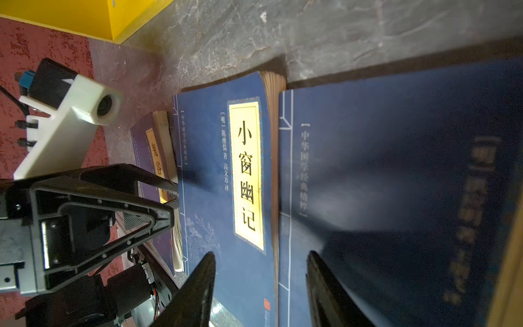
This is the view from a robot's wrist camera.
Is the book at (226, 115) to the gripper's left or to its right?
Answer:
Left
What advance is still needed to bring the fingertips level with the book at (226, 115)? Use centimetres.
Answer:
6.7 centimetres
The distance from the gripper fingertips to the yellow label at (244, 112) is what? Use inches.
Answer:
3.2 inches
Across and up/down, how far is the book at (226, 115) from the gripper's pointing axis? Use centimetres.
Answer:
Left by 2.1 centimetres, up by 5.5 centimetres
